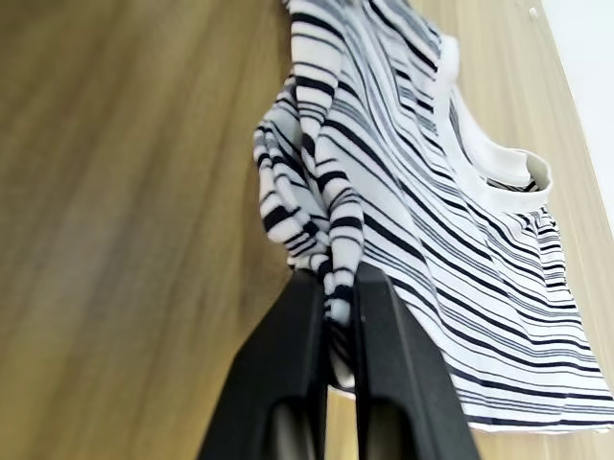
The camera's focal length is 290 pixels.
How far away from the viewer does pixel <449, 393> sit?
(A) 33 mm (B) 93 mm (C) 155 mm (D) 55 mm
D
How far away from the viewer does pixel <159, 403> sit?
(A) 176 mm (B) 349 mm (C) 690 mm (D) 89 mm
D
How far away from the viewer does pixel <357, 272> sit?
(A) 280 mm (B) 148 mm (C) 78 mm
C
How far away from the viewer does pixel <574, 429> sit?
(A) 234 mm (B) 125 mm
A
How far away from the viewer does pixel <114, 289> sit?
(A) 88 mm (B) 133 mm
A
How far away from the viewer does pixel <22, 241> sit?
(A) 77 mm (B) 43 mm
A
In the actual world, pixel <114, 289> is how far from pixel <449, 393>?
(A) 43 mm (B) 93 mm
B
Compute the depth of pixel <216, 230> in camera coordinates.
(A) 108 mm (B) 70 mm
A
